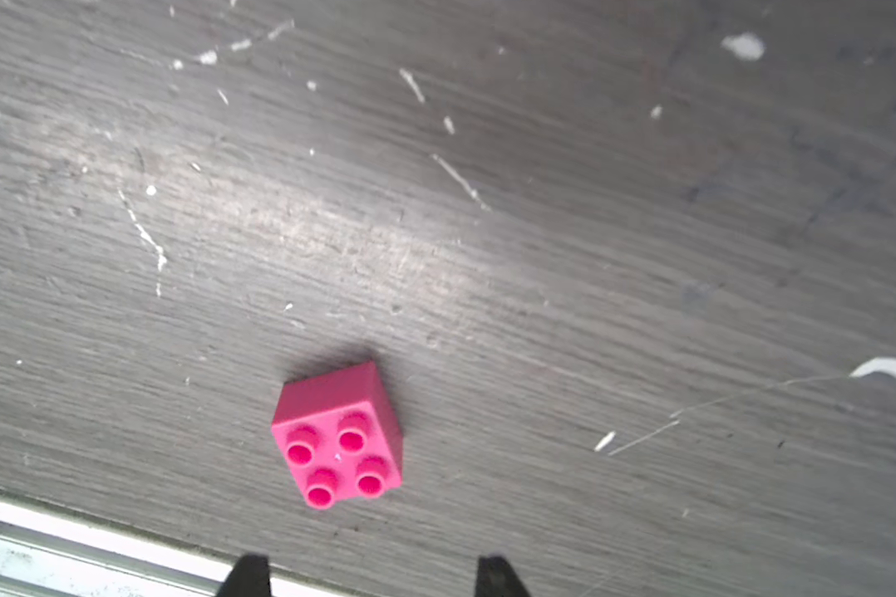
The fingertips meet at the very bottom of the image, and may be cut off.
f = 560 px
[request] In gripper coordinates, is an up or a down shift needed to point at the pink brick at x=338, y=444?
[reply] down
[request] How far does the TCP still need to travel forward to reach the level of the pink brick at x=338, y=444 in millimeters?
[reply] 59 mm
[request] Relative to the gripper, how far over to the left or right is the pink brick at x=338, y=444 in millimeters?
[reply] left 16 mm
